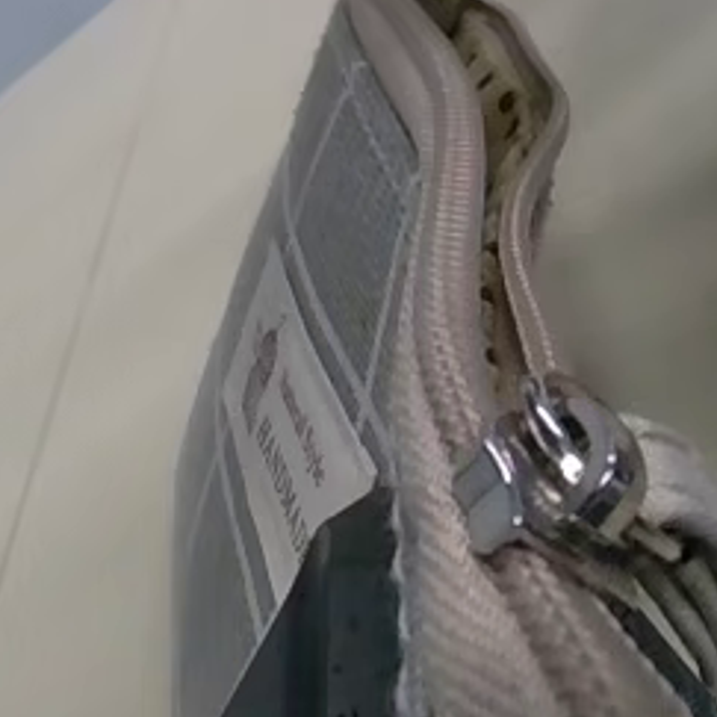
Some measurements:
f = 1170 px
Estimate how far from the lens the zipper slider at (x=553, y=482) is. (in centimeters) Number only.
6.9
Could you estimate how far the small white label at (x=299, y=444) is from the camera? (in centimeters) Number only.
13.5
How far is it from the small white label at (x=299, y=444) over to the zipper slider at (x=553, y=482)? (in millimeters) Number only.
68
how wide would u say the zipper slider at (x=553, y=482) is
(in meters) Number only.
0.011
